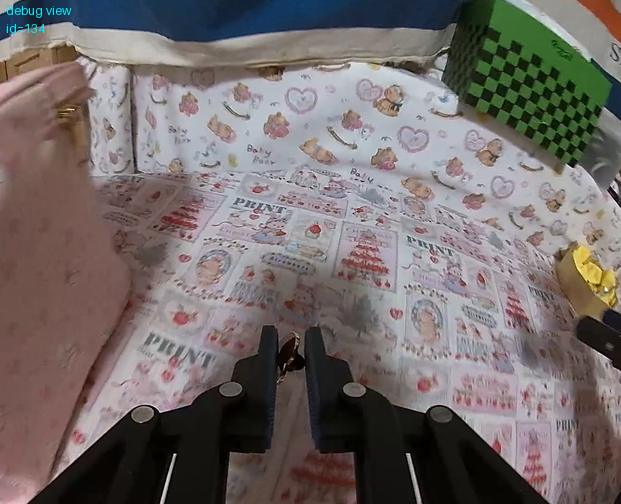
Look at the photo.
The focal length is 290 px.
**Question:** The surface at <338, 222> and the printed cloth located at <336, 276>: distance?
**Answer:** It's about 68 millimetres.

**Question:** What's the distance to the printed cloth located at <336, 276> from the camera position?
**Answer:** Maybe 223 millimetres.

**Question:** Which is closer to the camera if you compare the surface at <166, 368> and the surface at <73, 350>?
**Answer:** That would be the surface at <73, 350>.

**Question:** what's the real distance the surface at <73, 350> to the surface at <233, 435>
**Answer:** Roughly 116 millimetres in a straight line.

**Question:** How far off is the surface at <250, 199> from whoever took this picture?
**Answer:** That's 283 millimetres.

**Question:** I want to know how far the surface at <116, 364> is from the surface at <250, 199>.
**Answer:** roughly 199 millimetres

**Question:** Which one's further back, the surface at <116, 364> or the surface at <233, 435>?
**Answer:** The surface at <116, 364> is more distant.

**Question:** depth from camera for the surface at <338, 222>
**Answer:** Roughly 271 millimetres.

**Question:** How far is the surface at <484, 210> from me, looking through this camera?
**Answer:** The surface at <484, 210> sits about 327 millimetres away.

